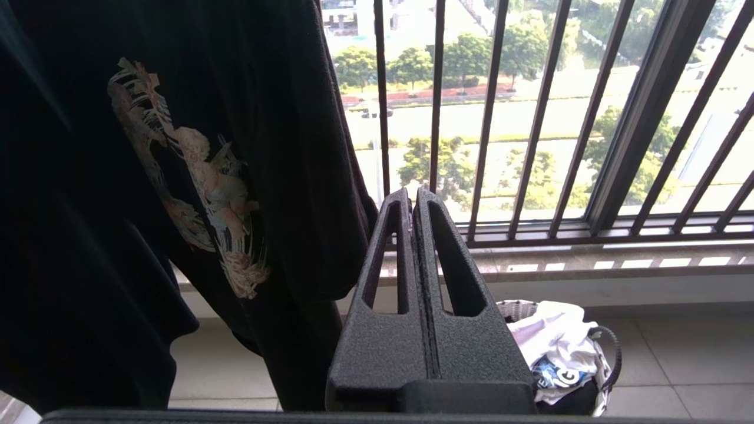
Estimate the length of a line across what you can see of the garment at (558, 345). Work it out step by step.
Real size ~ 21.0 cm
Opposite edges: (543, 302), (575, 389)
Apparent size = sqrt((575 - 543)**2 + (389 - 302)**2) = 93 px
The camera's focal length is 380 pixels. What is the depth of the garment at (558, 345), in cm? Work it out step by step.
Distance from the camera = focal length * real size / apparent size = 380 * 21.0 / 93 = 85.8 cm
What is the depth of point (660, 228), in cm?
117.9
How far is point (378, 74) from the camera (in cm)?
87.1
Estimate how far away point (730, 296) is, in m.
1.233
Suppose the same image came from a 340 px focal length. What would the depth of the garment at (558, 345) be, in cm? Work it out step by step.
Distance from the camera = focal length * real size / apparent size = 340 * 21.0 / 93 = 76.8 cm
